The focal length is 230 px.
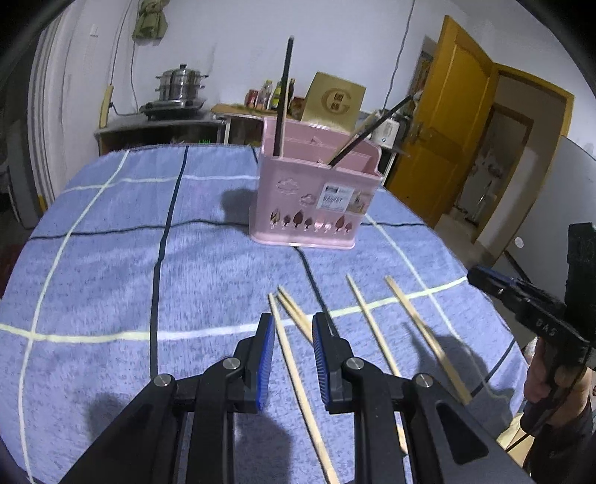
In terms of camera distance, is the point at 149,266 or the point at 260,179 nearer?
the point at 149,266

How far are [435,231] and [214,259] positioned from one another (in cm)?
261.1

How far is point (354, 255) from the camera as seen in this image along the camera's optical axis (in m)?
0.302

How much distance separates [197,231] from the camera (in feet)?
0.860

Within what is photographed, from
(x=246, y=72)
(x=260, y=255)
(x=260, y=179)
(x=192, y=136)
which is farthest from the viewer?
(x=246, y=72)

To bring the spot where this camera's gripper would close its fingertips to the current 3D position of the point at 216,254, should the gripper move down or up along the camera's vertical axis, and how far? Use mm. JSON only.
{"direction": "up", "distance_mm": 41}

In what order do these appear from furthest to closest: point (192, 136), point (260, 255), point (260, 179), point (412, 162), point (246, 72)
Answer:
point (412, 162), point (246, 72), point (192, 136), point (260, 255), point (260, 179)

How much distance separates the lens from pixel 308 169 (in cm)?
22.6

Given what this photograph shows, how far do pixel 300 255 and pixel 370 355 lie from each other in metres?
0.139

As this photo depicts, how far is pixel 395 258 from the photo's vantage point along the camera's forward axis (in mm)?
321

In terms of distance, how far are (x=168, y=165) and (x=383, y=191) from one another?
0.509 m

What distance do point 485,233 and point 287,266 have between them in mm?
3261

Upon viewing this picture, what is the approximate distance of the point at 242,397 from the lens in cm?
6.5

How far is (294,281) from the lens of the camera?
242 mm

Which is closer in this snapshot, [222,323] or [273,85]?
[222,323]

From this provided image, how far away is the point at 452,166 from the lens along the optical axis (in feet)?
4.789

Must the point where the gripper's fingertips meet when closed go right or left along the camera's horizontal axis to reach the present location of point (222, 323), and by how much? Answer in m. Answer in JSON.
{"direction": "left", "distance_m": 0.063}

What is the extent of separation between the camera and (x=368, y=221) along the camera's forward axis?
389mm

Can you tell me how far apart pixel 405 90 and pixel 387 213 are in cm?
167.7

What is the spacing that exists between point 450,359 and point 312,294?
0.607 feet

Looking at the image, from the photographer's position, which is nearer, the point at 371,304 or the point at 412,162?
the point at 371,304

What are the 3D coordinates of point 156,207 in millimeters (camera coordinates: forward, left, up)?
(282, 202, 77)

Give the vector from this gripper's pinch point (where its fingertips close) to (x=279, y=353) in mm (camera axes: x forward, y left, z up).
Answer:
(49, 13, -43)

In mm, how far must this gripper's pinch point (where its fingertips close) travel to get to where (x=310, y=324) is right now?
81

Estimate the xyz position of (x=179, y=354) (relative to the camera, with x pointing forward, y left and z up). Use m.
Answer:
(0.154, 0.092, -0.075)

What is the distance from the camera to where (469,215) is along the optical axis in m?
3.062

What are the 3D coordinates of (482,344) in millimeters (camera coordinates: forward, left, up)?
(228, -266, -119)
